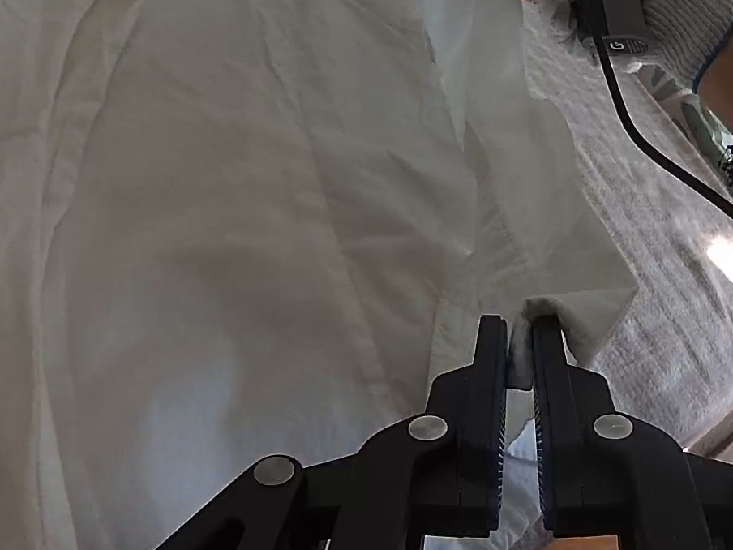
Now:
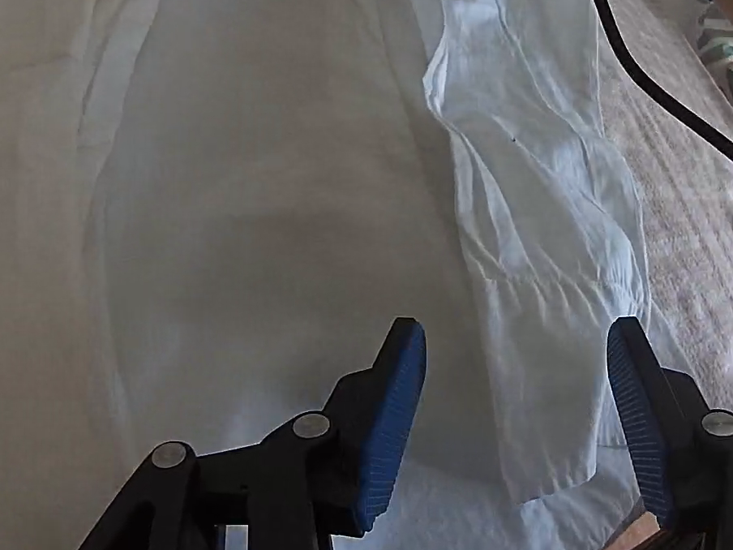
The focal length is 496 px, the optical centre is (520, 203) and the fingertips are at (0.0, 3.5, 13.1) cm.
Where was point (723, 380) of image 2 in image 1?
[660, 398]
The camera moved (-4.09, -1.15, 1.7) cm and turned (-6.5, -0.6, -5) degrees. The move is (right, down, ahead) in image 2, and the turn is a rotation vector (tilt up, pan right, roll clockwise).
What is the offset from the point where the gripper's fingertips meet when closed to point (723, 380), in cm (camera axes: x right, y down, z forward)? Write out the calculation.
Same point in image 1: (660, 398)
Lens distortion: too large to triangulate
Estimated depth ~ 24.9 cm
Right of the camera ~ 11.4 cm
Down from the camera ~ 9.9 cm
Offset = (right, down, depth) - fingertips = (11.4, 9.9, 24.9) - (0.0, 3.5, 13.1) = (11.4, 6.4, 11.8) cm
Would closing now pinch that exact spot? no
